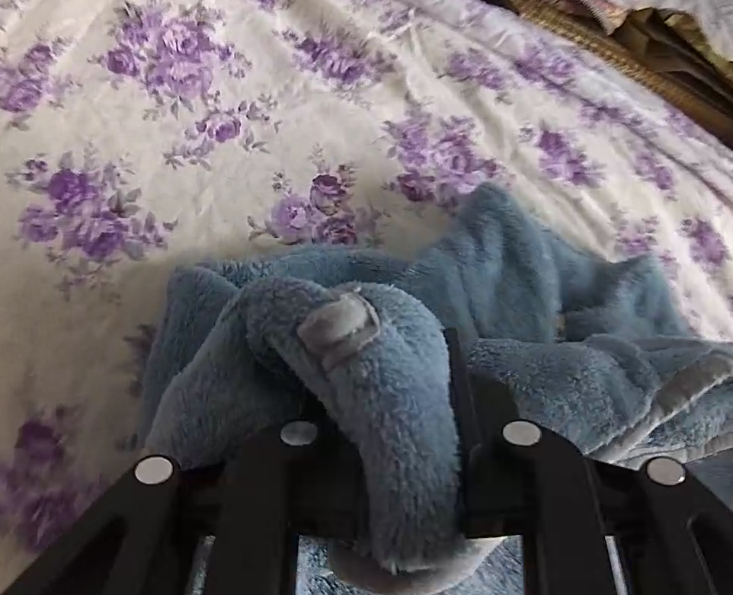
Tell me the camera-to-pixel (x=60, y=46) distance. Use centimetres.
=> 16.6 centimetres, roughly.
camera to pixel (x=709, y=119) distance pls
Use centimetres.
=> Estimated at 49.2 centimetres.
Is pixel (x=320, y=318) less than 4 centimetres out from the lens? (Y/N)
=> N
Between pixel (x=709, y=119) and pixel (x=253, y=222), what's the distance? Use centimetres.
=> Around 64.4 centimetres, point to point.
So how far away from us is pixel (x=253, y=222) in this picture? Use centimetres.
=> It's 19.1 centimetres away.
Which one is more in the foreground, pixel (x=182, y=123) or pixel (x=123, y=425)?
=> The nearer one is pixel (x=123, y=425).
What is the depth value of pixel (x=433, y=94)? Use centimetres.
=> I'd estimate 24.8 centimetres.
